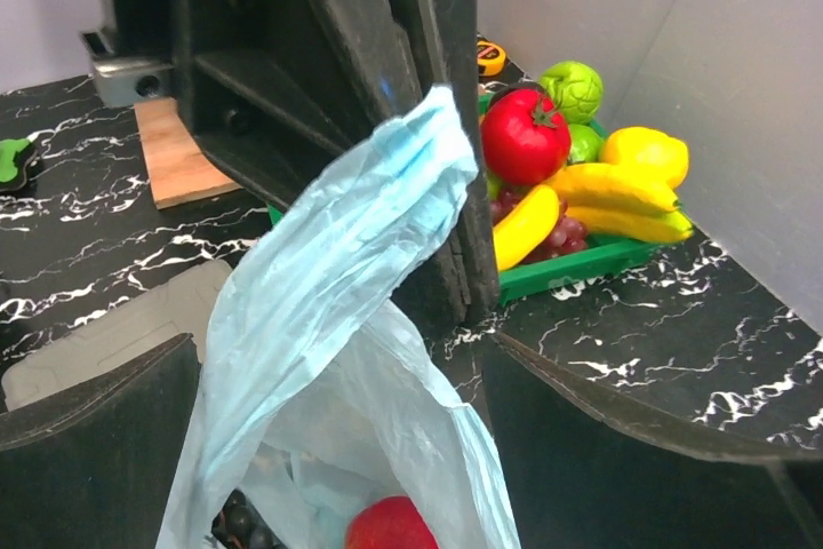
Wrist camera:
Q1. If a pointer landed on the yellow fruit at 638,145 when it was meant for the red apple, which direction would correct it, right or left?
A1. left

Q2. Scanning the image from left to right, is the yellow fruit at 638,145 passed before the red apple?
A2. no

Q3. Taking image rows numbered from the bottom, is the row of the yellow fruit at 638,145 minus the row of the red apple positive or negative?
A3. positive

